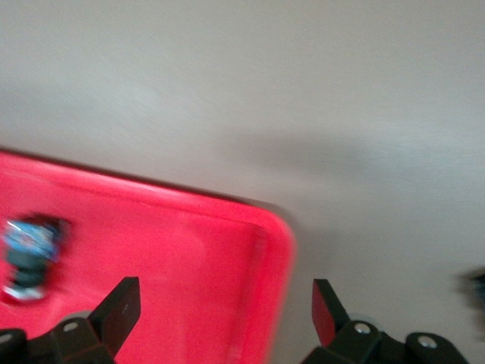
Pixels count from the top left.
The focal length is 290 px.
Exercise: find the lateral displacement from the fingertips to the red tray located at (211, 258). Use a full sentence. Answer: The off-center distance of the red tray located at (211, 258) from the gripper centerline is 2.2 cm left.
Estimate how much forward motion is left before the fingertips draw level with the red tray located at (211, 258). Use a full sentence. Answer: To be level with the red tray located at (211, 258), the gripper must still advance 11.3 cm.
